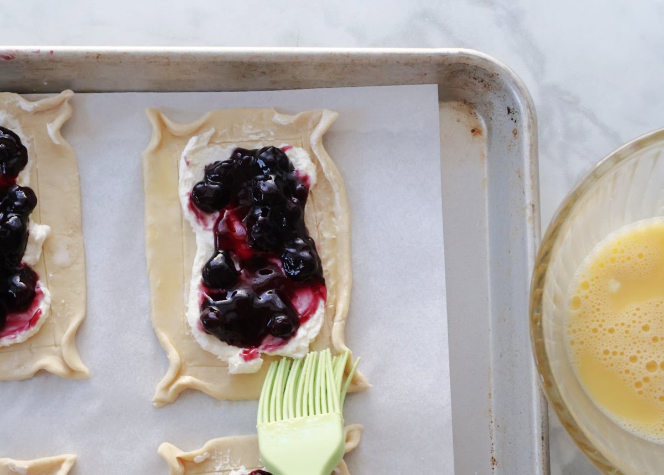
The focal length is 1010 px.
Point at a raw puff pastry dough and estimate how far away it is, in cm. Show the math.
Location: (183, 244)
Edge pixels: (205, 391), (261, 109)
Size in the image = √((261 − 205)² + (391 − 109)²) = 288 px
Real size ≈ 11.8 cm
Depth = focal length × real size ÷ size in the image = 1010 × 11.8 ÷ 288 = 41.4 cm
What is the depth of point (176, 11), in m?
0.433
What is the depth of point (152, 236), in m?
0.412
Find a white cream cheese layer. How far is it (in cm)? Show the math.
Location: (206, 249)
Edge pixels: (205, 133), (258, 368)
Size in the image = √((258 − 205)² + (368 − 133)²) = 241 px
Real size ≈ 9.8 cm
Depth = focal length × real size ÷ size in the image = 1010 × 9.8 ÷ 241 = 41.1 cm
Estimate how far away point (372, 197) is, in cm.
42.0
